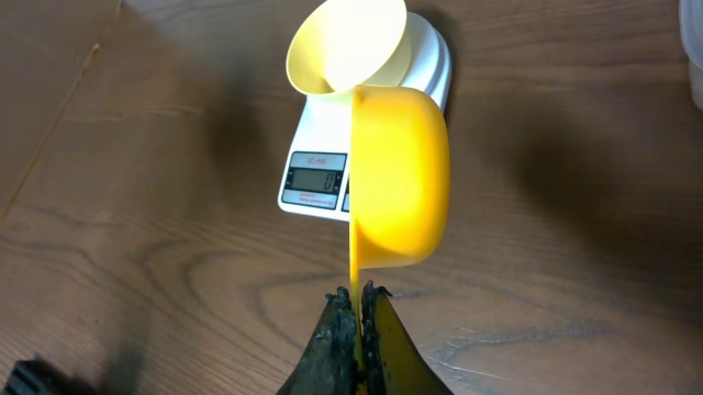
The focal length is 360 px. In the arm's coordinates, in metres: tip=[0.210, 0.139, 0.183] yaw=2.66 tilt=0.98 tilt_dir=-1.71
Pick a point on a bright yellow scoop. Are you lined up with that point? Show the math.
Bright yellow scoop: at (399, 155)
Spot straight below the gripper: (469, 358)
Error right in the image ~ 0.021 m (as if seen from straight overhead; perspective puts the point's pixel left of the landing spot)
Error up in the image ~ 0.042 m
Image right, in the arm's axes = (cos(yaw), sin(yaw)) = (cos(2.66), sin(2.66)) = (-0.886, 0.463)
Image up, in the arm's axes = (-sin(yaw), cos(yaw)) = (-0.463, -0.886)
Move = error right * image right + error up * image up = 0.021 * (-0.886, 0.463) + 0.042 * (-0.463, -0.886) = (-0.038, -0.027) m
Target = tip + move = (0.210, 0.139) + (-0.038, -0.027) = (0.172, 0.112) m
Distance to move = sqrt((-0.038)**2 + (-0.027)**2) = 0.047 m
Lined up (within 0.02 m)? 0.047 >= 0.02, so no
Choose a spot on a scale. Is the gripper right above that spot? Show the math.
Scale: at (313, 193)
Spot straight below the gripper: (469, 358)
Error right in the image ~ -0.123 m
Error up in the image ~ 0.147 m
Image right, in the arm's axes = (cos(yaw), sin(yaw)) = (cos(2.66), sin(2.66)) = (-0.886, 0.463)
Image up, in the arm's axes = (-sin(yaw), cos(yaw)) = (-0.463, -0.886)
Move = error right * image right + error up * image up = -0.123 * (-0.886, 0.463) + 0.147 * (-0.463, -0.886) = (0.041, -0.187) m
Target = tip + move = (0.210, 0.139) + (0.041, -0.187) = (0.251, -0.048) m
Distance to move = sqrt(0.041**2 + (-0.187)**2) = 0.191 m
Lined up (within 0.02 m)? 0.191 >= 0.02, so no
